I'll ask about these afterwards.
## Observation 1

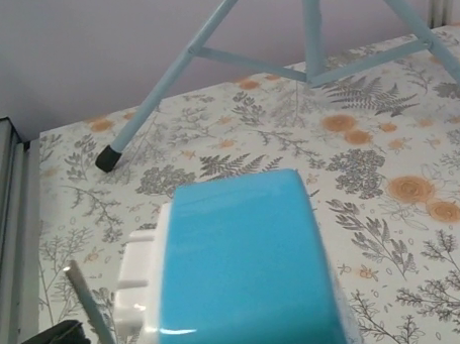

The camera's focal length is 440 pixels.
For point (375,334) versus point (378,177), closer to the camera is point (375,334).
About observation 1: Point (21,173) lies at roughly 20.8 inches from the camera.
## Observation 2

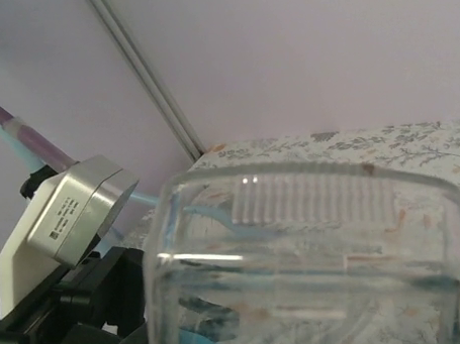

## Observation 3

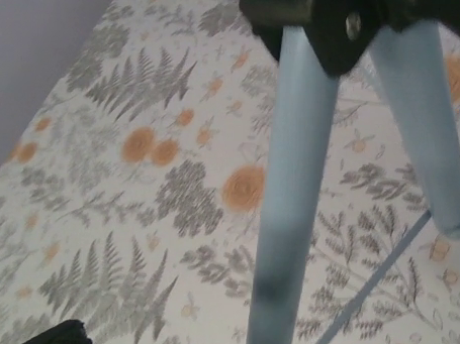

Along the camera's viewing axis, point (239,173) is 14.4 inches out.
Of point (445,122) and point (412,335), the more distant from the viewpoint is point (412,335).
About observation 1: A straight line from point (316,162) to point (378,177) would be 2.7 inches long.
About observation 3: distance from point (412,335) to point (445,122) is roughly 6.1 inches
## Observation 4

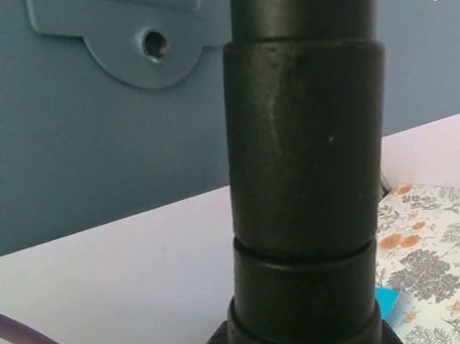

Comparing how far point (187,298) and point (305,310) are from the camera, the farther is point (187,298).
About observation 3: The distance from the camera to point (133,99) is 19.4 inches.
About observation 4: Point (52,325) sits 27.6 inches from the camera.
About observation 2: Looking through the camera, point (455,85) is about 22.7 inches away.
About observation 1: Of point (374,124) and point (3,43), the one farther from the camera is point (3,43).
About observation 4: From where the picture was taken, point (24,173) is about 2.8 inches away.
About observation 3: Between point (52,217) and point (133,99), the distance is 5.8 inches.
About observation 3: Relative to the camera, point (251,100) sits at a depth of 15.7 inches.
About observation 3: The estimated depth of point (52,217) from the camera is 18.5 inches.
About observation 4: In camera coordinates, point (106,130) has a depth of 3.0 inches.
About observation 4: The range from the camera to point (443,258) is 22.5 inches.
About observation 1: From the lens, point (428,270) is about 11.6 inches away.
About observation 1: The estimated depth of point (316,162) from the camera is 17.3 inches.
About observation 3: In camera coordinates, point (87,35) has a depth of 26.4 inches.
